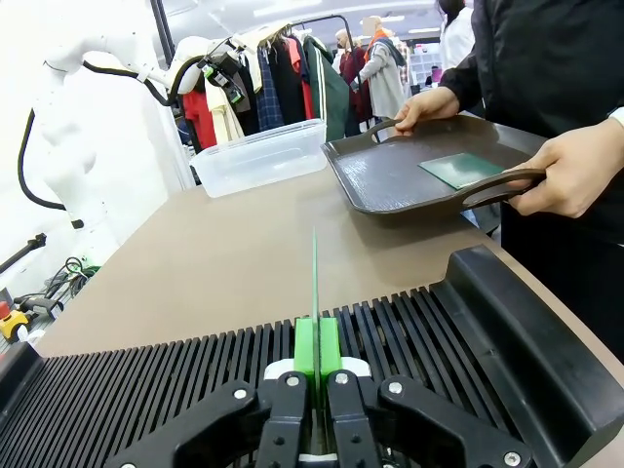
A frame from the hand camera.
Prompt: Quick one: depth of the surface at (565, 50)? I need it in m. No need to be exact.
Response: Looks like 0.29 m.

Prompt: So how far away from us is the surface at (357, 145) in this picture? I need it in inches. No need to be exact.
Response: Around 25 in.

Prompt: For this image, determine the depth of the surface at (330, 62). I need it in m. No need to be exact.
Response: It's about 1.77 m away.

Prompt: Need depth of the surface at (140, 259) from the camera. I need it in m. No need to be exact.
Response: The depth is 0.53 m.

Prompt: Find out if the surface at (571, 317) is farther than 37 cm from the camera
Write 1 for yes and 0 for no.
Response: 0

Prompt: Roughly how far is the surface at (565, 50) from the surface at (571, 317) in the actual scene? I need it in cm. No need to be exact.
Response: 30 cm or so.

